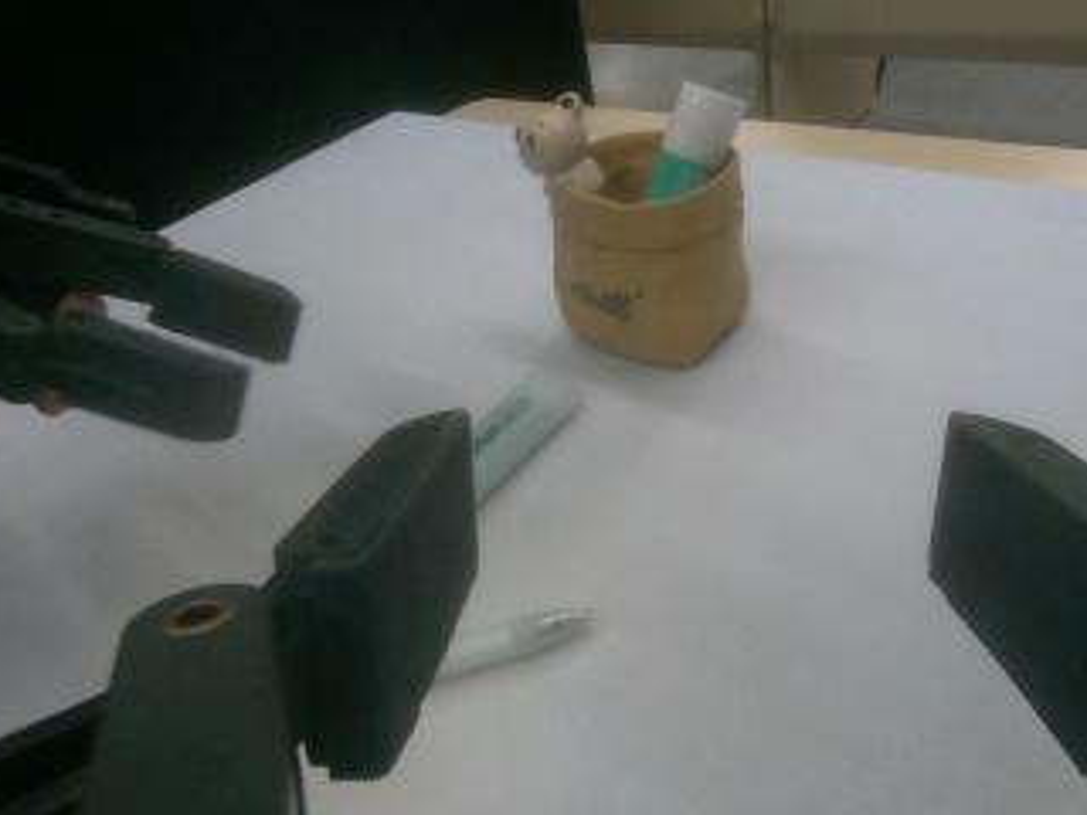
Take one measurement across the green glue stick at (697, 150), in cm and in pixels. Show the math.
True size ≈ 2.2 cm
Edges: (667, 140), (721, 159)
Apparent size = √((721 − 667)² + (159 − 140)²) = 57 px
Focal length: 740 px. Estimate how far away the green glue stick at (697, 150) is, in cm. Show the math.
Distance from the camera = focal length × true size / apparent size = 740 × 2.2 / 57 = 28.6 cm
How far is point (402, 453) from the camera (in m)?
0.085
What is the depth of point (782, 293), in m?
0.349
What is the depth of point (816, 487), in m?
0.256
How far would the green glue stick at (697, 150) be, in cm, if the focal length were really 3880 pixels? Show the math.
Distance from the camera = focal length × true size / apparent size = 3880 × 2.2 / 57 = 149.8 cm
